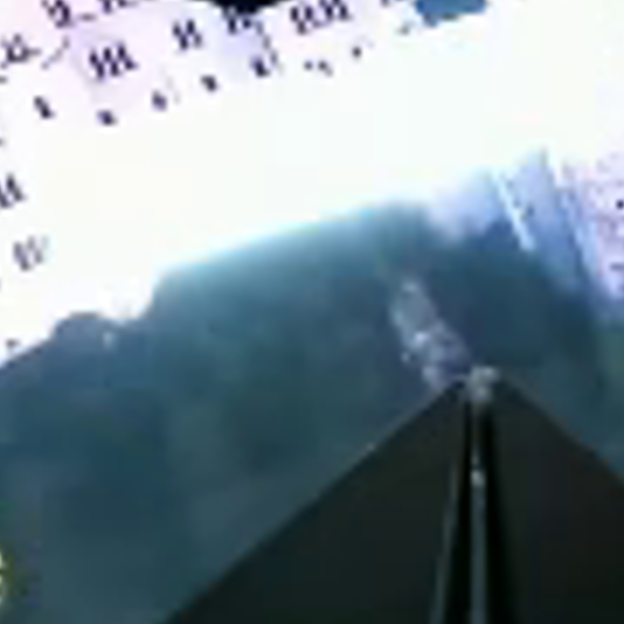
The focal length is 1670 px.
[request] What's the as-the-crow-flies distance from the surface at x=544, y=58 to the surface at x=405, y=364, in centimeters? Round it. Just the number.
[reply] 12
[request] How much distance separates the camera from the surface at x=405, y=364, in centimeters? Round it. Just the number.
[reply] 54
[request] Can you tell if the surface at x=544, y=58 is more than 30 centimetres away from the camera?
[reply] yes
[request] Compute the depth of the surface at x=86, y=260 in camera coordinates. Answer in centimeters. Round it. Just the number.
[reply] 54
